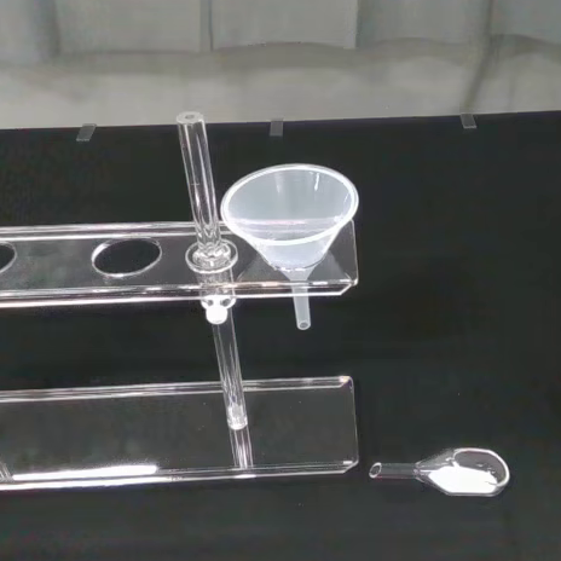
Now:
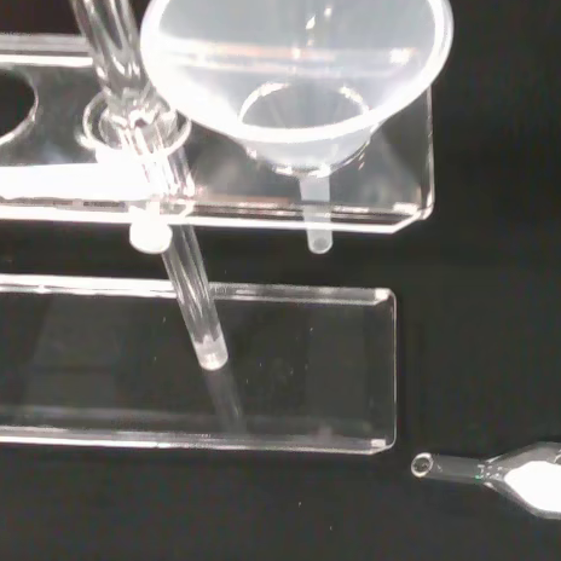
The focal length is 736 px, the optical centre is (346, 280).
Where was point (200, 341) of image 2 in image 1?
[230, 405]
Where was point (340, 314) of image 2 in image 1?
[317, 394]
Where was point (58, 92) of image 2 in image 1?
[172, 246]
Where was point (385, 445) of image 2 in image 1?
[351, 463]
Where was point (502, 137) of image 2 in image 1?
[415, 286]
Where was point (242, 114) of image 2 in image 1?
[263, 244]
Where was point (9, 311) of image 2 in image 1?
[102, 408]
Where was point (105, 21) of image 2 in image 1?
[204, 210]
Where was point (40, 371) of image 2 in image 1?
[126, 441]
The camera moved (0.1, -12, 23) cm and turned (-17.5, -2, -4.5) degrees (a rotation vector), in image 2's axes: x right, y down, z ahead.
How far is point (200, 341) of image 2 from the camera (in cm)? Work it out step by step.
Same point in image 1: (230, 405)
Lens distortion: small
With the camera's turn undone = (230, 405) rotated by (17.5, 2, 4.5) degrees = (256, 170)
Shift in y = 170 - 341 = -171 px
Pixels from centre = 170 - 280 = -110 px
Depth = (focal length * move down - pixels from centre * move ahead) / shift = (736 * (-12) - (-110) * 23) / (-171) = (-8832 - (-2530)) / (-171) = -6302 / (-171) = 36.9 cm
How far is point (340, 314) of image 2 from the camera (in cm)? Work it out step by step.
Same point in image 1: (317, 394)
Lens distortion: small
With the camera's turn undone = (317, 394) rotated by (17.5, 2, 4.5) degrees = (343, 166)
Shift in y = 166 - 314 = -148 px
Pixels from centre = 166 - 280 = -114 px
Depth = (focal length * move down - pixels from centre * move ahead) / shift = (736 * (-12) - (-114) * 23) / (-148) = (-8832 - (-2622)) / (-148) = -6210 / (-148) = 42.0 cm
